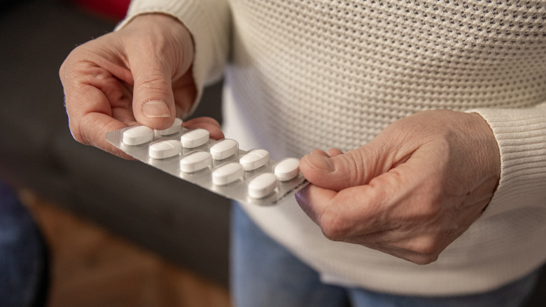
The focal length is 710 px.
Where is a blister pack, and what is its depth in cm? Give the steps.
Position in the image: (212, 162)
Endpoints: (108, 132), (304, 186)
Span in pixels = √((304 - 108)² + (186 - 132)²) = 203 px
Actual span ≈ 10.3 cm
Depth = focal length · actual span / span in pixels = 710 · 10.3 / 203 = 36.0 cm
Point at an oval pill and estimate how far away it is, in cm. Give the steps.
Position in the image: (164, 148)
Endpoints: (148, 152), (181, 146)
Span in pixels = √((181 - 148)² + (152 - 146)²) = 34 px
Actual span ≈ 1.7 cm
Depth = focal length · actual span / span in pixels = 710 · 1.7 / 34 = 35.5 cm
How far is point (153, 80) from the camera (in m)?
0.366
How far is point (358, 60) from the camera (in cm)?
41.1
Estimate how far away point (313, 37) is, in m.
0.419
